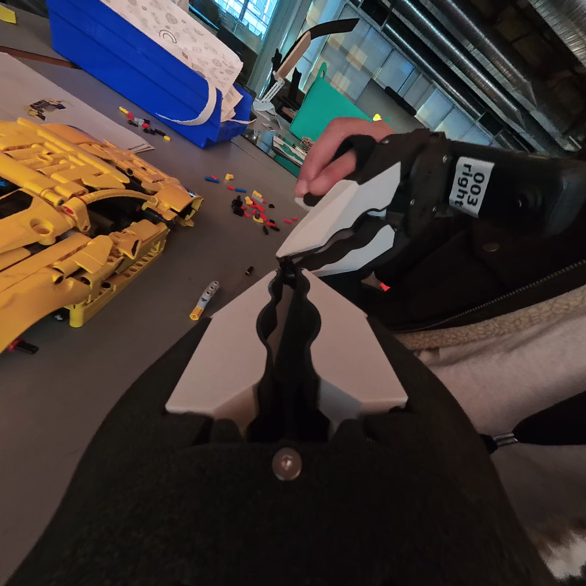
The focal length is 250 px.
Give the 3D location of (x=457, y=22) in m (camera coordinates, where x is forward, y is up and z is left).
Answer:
(3.723, 4.093, -2.498)

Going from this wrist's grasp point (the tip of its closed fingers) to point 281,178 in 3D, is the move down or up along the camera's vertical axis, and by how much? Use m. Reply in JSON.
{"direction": "up", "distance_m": 0.281}

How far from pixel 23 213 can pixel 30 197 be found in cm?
1.3

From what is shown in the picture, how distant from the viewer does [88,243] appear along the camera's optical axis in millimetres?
147

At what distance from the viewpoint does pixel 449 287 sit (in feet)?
0.984

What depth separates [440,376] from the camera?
25.0 centimetres

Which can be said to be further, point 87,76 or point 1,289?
point 87,76

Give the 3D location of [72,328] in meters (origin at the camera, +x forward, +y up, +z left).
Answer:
(0.155, -0.023, 0.139)

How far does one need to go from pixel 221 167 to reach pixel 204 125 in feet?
0.229

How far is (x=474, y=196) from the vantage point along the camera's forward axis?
18.3cm

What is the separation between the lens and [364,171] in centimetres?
14.9

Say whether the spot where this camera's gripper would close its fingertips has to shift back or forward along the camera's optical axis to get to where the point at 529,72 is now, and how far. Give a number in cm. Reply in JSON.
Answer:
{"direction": "forward", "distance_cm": 358.8}

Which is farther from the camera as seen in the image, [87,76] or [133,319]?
[87,76]

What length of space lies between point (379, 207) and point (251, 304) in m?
0.120

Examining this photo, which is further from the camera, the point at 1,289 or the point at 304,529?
the point at 1,289

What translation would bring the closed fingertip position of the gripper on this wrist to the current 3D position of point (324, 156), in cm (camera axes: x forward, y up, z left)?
(2.6, 8.5, -2.3)

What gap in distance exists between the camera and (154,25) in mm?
445

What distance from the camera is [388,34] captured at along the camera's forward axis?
493.3 centimetres

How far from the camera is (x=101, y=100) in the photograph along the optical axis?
0.378 metres

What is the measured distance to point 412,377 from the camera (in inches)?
2.84

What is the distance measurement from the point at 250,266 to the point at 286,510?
274 mm

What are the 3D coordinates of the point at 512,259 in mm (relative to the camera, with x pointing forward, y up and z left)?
(249, 34, -222)

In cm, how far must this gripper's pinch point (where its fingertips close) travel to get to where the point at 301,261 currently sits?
1.3

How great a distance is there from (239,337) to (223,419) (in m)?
0.028

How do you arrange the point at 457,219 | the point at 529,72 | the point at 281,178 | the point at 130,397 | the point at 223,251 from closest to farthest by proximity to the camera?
1. the point at 130,397
2. the point at 223,251
3. the point at 457,219
4. the point at 281,178
5. the point at 529,72

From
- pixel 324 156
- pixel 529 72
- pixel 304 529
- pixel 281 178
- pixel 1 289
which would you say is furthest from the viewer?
pixel 529 72

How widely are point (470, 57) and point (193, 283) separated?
6.343 meters
